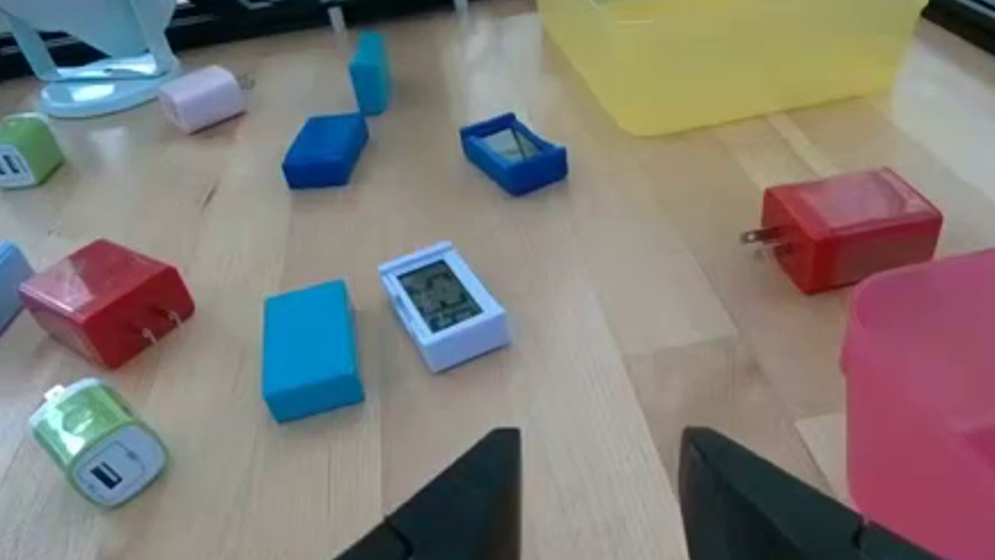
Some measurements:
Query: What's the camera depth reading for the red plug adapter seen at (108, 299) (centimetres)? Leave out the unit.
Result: 30.7
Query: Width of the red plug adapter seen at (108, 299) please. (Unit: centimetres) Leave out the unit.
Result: 5.4
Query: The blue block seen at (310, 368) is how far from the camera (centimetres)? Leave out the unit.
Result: 27.7
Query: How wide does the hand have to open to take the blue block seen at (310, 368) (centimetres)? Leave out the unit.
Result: 3.5
